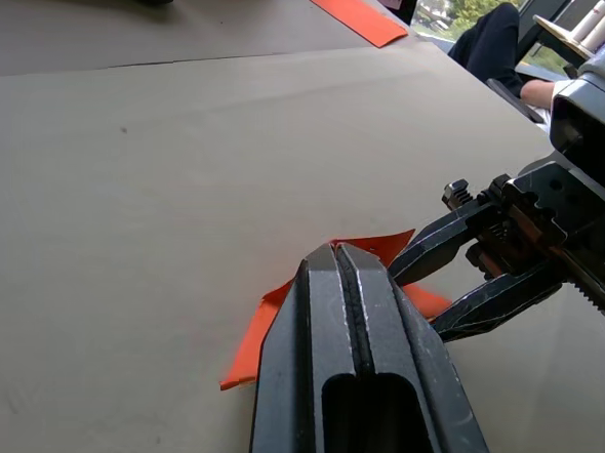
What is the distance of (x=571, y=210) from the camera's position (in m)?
0.167

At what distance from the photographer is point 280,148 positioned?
11.53 inches

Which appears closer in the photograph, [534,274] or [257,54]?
[534,274]

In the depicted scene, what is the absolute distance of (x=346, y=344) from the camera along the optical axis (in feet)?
0.205

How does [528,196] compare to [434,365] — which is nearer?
[434,365]

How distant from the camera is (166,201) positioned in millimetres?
218

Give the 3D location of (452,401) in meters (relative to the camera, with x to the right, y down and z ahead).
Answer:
(0.022, 0.026, 0.059)

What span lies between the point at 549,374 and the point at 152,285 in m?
0.251

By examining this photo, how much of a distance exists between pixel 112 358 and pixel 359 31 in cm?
50.8

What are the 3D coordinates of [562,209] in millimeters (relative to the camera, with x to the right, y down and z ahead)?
(110, -7, 168)

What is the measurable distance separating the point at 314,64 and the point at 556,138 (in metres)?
0.291

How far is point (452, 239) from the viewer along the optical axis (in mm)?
188

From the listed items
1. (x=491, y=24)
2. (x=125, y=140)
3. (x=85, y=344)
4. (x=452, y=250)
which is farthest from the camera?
(x=491, y=24)

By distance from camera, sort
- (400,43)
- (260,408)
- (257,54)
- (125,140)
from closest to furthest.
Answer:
(260,408) < (125,140) < (257,54) < (400,43)

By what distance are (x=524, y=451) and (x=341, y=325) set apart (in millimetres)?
211

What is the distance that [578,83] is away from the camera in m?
0.144

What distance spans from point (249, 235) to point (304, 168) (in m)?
0.082

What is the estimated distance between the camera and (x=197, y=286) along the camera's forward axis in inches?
7.59

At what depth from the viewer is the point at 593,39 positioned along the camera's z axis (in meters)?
1.379

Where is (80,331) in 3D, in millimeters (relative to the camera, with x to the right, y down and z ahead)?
(-88, 42, 158)

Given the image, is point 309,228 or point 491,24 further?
point 491,24

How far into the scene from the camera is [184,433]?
0.495 ft
